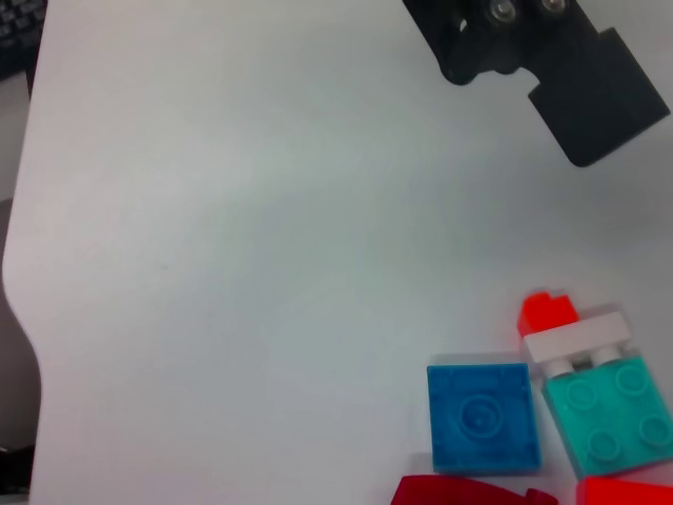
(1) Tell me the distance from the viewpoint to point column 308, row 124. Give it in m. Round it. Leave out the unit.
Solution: 0.28
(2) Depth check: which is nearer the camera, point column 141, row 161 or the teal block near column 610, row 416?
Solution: teal block near column 610, row 416
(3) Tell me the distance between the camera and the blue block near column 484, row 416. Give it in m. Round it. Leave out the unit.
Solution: 0.20
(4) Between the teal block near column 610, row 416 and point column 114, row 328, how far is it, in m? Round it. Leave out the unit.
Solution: 0.17
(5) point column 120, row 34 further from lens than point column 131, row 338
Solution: Yes
